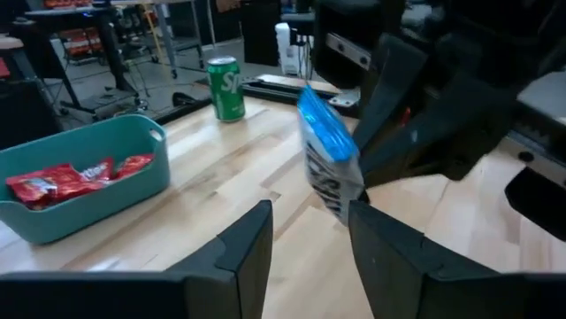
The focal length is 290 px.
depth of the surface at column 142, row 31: 4.1 m
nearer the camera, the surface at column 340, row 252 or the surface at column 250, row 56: The surface at column 340, row 252
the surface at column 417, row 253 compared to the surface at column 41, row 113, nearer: The surface at column 417, row 253
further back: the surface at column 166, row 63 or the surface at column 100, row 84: The surface at column 166, row 63
